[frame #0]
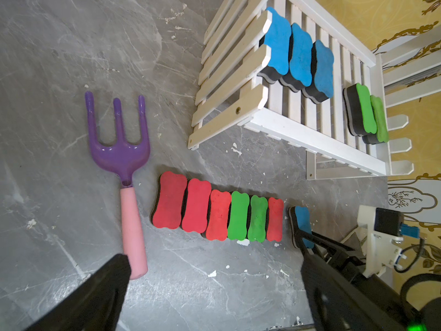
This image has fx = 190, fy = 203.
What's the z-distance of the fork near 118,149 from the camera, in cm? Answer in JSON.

{"value_cm": 24}

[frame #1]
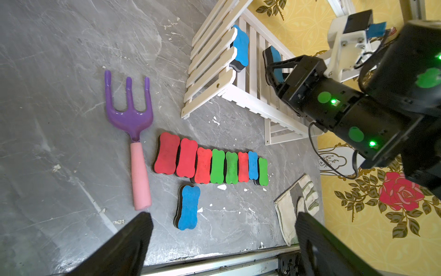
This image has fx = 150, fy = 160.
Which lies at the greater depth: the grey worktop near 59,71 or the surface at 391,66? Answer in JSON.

{"value": "grey worktop near 59,71"}

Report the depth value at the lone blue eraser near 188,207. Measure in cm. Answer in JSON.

{"value_cm": 29}

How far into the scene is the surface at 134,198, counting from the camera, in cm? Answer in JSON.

{"value_cm": 24}

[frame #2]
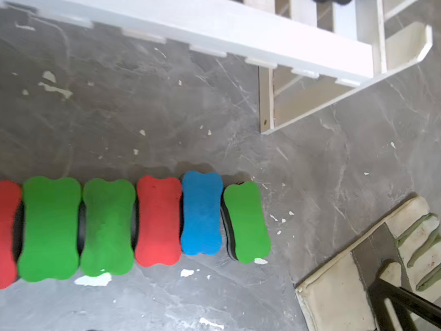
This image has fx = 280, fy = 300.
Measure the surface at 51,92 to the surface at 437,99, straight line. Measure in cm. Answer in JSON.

{"value_cm": 53}

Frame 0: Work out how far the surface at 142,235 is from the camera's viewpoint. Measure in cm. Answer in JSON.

{"value_cm": 24}

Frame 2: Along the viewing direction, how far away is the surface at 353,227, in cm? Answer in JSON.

{"value_cm": 34}

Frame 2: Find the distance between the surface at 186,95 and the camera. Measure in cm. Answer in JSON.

{"value_cm": 28}

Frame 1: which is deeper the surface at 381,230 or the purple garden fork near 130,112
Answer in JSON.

{"value": "surface at 381,230"}

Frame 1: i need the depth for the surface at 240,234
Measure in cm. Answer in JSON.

{"value_cm": 37}

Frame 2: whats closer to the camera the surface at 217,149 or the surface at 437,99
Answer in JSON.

{"value": "surface at 217,149"}

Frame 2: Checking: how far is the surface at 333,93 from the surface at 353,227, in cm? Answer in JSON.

{"value_cm": 19}

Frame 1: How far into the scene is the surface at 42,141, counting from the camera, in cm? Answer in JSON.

{"value_cm": 21}

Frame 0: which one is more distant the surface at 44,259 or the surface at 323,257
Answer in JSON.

{"value": "surface at 323,257"}

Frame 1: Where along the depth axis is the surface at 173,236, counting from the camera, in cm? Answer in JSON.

{"value_cm": 28}

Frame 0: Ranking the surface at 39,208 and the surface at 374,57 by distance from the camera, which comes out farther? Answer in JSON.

{"value": "surface at 374,57"}

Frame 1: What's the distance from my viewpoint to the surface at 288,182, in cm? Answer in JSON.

{"value_cm": 54}

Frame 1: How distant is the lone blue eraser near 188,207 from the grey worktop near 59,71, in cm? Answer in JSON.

{"value_cm": 29}

